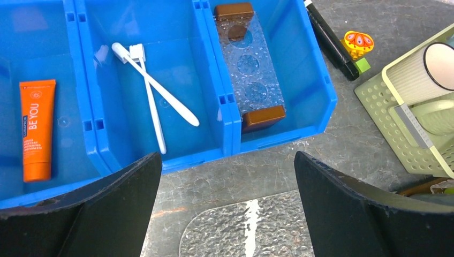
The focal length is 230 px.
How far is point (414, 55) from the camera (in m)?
0.393
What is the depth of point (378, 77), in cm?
38.5
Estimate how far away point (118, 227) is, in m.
0.091
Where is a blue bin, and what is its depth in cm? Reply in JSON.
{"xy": [321, 91], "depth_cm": 32.6}
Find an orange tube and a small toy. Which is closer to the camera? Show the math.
Orange tube: pixel (36, 128), depth ≈ 31.5 cm
Small toy: pixel (357, 43), depth ≈ 44.0 cm
Comparison: 31.5 < 44.0
Closer to the camera: orange tube
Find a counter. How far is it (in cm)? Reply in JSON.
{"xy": [342, 150], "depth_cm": 42.3}
